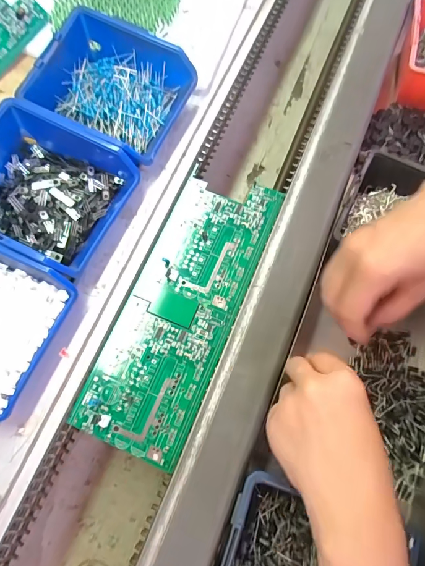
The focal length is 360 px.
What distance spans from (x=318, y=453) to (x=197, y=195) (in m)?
0.25

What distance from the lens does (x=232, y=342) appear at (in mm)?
314

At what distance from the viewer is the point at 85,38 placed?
36.1cm

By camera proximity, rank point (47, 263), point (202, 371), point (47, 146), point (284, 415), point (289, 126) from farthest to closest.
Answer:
point (289, 126) → point (47, 146) → point (202, 371) → point (47, 263) → point (284, 415)

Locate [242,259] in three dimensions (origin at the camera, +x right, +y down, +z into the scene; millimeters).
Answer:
(28, -22, 341)

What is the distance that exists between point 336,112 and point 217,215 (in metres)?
0.16

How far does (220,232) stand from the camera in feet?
1.14

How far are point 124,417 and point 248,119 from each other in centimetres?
41.3

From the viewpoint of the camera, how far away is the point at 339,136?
0.36m

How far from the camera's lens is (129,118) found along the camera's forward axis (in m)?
0.34

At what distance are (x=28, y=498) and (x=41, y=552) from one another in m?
0.13

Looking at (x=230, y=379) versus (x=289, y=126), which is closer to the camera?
(x=230, y=379)

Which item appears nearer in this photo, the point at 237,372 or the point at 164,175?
the point at 237,372

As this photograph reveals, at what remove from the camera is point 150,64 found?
14.02 inches

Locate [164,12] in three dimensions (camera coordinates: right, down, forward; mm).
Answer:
(-56, -315, 410)

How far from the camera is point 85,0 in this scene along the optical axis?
0.41 metres

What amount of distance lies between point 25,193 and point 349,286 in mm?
282

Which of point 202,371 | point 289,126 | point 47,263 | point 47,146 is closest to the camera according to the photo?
point 47,263

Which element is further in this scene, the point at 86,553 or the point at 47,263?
the point at 86,553

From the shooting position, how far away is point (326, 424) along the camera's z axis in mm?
231

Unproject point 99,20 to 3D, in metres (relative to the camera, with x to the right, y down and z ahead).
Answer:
(-0.109, -0.253, 0.338)

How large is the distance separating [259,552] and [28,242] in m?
0.31

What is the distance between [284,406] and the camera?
25.3 centimetres
